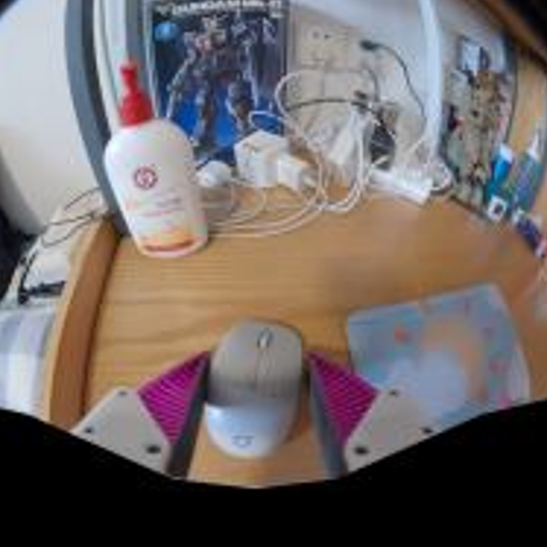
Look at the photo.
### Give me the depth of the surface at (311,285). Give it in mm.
254 mm.

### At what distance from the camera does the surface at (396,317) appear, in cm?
23.1 cm.

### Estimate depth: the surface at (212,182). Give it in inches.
13.5 in.

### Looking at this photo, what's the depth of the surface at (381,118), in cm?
33.2 cm.

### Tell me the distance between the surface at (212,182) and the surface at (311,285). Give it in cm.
20.8 cm.

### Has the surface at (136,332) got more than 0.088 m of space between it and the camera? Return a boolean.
True

